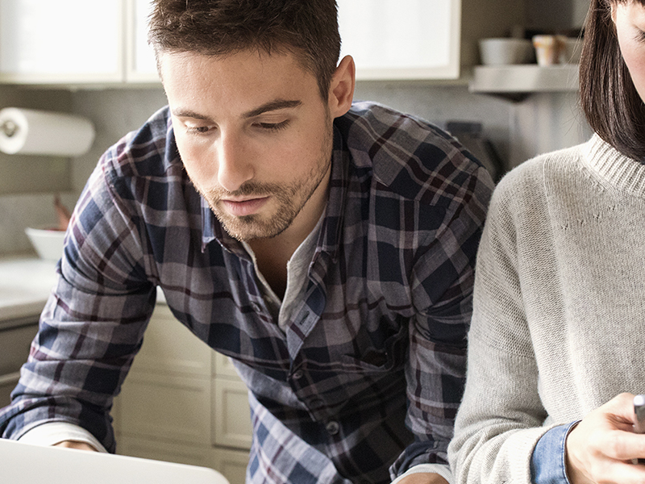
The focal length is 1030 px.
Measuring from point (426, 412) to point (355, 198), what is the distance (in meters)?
0.28

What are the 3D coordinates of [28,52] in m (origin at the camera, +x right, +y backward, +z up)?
(-0.81, -2.81, 0.52)

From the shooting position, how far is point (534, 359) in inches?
41.4

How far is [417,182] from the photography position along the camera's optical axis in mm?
1231

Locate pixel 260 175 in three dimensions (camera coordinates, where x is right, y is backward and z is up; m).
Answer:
(-0.07, -1.12, 0.07)

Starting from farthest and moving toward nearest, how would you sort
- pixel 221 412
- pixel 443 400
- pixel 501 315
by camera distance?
pixel 221 412 > pixel 443 400 > pixel 501 315

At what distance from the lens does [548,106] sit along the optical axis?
8.69ft

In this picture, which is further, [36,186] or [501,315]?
[36,186]

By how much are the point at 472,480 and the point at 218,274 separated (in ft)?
1.54

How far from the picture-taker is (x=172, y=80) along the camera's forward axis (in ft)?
3.61

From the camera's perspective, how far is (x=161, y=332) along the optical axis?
2.44 m

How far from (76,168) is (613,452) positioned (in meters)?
2.68

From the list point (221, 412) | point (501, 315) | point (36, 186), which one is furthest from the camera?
point (36, 186)

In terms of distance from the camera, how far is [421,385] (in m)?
1.27

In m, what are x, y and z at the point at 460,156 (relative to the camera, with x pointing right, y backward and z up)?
(0.17, -1.28, 0.10)

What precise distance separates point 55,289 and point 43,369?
0.37 feet

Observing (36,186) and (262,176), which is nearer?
(262,176)

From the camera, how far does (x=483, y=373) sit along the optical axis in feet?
3.47

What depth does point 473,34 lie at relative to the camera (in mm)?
2428

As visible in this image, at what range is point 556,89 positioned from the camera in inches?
91.1

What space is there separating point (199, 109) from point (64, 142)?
1.94 metres

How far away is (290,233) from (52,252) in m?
1.61

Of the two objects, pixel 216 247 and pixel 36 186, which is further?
pixel 36 186
